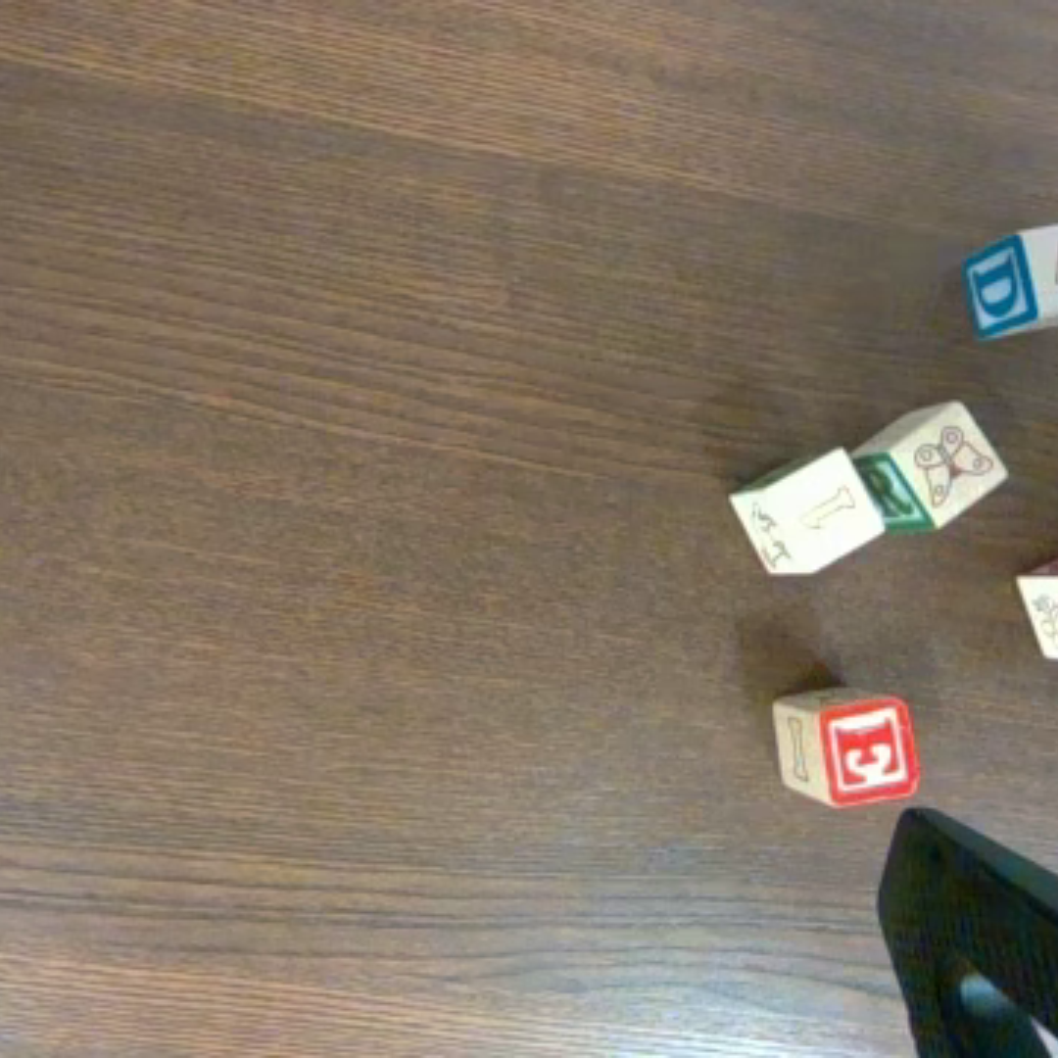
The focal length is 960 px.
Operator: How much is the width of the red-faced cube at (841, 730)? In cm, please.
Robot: 4.1 cm
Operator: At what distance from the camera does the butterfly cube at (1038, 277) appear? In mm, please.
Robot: 309 mm
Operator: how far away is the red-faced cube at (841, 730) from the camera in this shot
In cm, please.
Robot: 29.5 cm
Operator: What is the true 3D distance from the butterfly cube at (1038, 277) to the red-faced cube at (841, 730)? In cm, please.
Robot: 16.2 cm
